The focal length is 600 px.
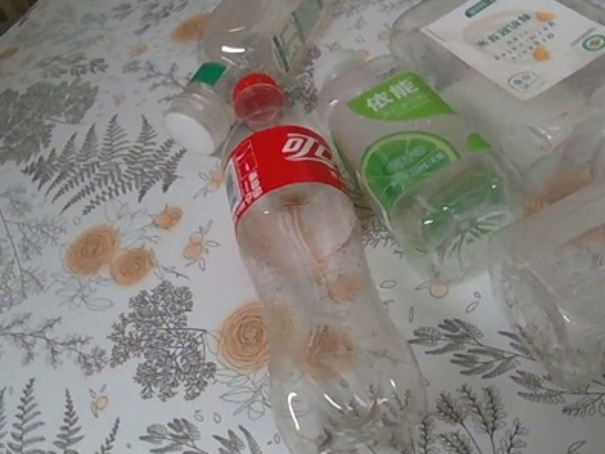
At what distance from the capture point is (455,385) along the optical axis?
26.2 centimetres

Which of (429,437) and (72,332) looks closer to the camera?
(429,437)

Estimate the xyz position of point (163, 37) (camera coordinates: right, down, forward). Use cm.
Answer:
(-12.5, -16.9, 54.0)

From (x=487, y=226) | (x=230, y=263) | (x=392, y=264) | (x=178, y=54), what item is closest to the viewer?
(x=487, y=226)

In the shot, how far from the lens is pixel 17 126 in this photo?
530 millimetres

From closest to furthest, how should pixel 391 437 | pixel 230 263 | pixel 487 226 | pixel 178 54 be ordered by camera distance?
pixel 391 437, pixel 487 226, pixel 230 263, pixel 178 54

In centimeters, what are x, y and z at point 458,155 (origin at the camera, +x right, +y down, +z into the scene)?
(7.0, -3.2, 27.0)

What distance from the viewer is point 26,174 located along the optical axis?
0.478 metres

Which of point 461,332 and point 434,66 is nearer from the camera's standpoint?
point 461,332

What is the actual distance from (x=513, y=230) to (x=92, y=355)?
23.9 centimetres

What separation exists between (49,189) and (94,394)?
0.642 feet

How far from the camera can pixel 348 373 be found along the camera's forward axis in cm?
22.5

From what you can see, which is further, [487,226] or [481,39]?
[481,39]

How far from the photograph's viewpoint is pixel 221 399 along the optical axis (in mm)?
295

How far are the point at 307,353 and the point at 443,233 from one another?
82mm

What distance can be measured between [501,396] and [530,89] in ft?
0.468

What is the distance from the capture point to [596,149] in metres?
0.269

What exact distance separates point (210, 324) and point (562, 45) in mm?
230

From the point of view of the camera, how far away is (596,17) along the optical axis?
302mm

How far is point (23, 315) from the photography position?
1.243 ft

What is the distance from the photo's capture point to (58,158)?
1.561ft

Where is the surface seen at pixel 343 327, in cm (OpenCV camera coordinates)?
(1.7, 4.0, 24.0)

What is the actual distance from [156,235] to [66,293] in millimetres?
69
